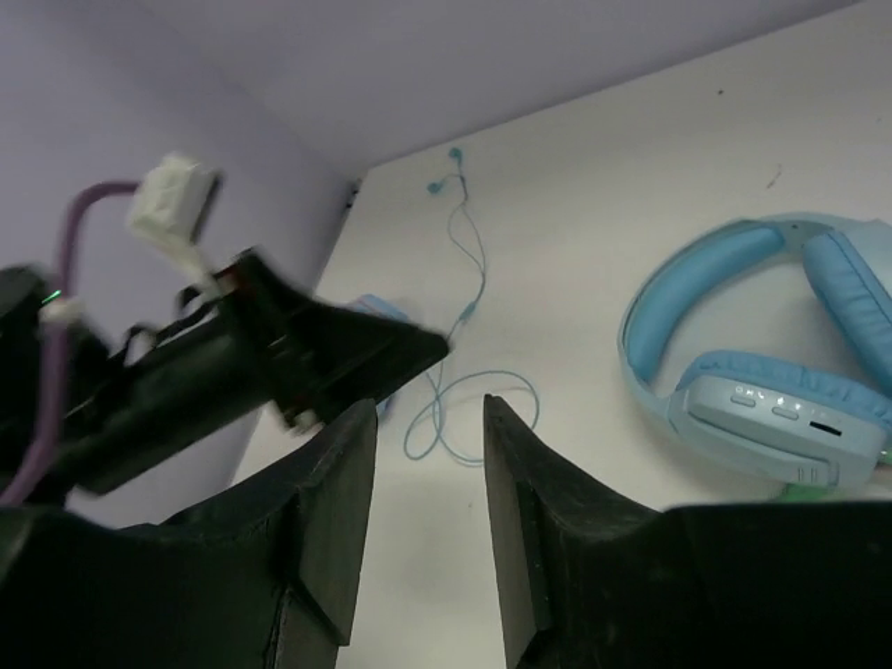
Identify whether the earcup at x=841, y=393 is left or right of the gripper in the image.

right

what is distance of the headphones at x=770, y=417 to the camera
(in cm)

approximately 28.5 centimeters

With 3 centimeters more along my pointing direction, would I still be short of the earcup at x=841, y=393? (yes/no)

yes

What lateral offset do the fingertips have to make up to be aligned with the headphones at x=770, y=417 (cm)?

17.3 centimeters right

